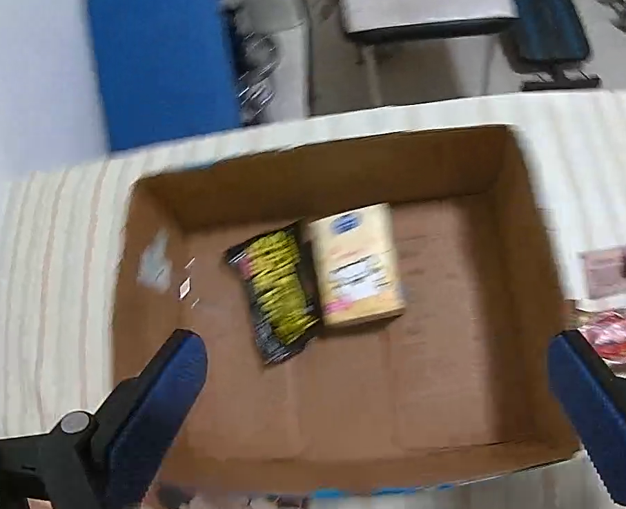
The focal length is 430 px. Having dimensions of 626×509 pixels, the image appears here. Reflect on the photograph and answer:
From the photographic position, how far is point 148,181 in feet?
1.223

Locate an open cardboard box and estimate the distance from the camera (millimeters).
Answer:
(541, 251), 283 millimeters

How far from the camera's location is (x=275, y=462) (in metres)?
0.358

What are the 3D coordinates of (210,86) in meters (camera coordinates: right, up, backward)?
(-0.217, 0.331, -0.791)

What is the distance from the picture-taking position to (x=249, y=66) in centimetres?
89.6

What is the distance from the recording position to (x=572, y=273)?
359 millimetres

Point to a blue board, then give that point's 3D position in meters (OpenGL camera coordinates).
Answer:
(161,50), at (-0.325, 0.403, -0.756)

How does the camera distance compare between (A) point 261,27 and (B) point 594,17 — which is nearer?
(A) point 261,27

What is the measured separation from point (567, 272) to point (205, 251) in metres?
0.375

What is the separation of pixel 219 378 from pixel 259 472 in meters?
0.110

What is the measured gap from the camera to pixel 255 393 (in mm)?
392

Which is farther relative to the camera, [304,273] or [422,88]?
[422,88]

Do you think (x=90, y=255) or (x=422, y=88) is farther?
(x=422, y=88)

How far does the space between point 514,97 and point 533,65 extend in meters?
1.017

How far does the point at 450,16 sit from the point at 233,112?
1.834ft

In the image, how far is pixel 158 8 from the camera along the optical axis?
71.9 cm

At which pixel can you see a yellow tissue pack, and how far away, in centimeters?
(362, 268), 35.6 centimeters

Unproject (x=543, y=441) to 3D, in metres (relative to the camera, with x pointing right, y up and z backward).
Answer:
(0.184, -0.164, -0.291)

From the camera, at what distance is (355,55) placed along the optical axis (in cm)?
130.5

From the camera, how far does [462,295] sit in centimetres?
37.3
